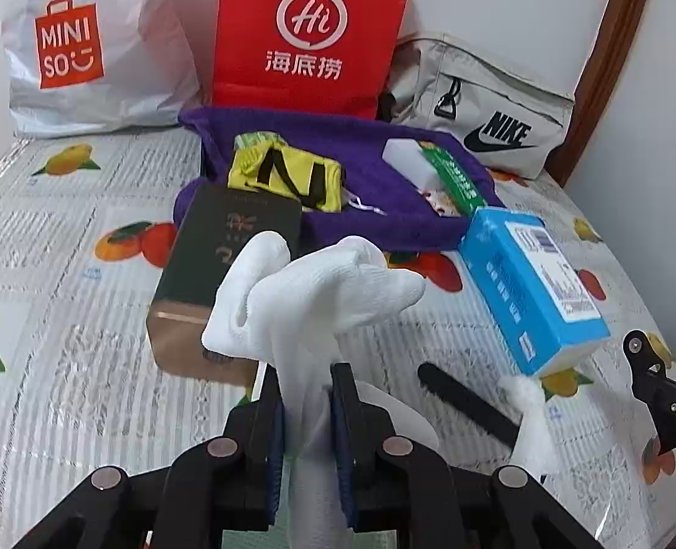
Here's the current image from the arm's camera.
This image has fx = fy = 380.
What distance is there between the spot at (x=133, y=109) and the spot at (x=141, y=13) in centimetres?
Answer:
Around 12.0cm.
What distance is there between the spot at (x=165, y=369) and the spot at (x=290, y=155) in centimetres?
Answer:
Around 23.0cm.
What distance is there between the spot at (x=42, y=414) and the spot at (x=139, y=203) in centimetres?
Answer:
Around 21.1cm.
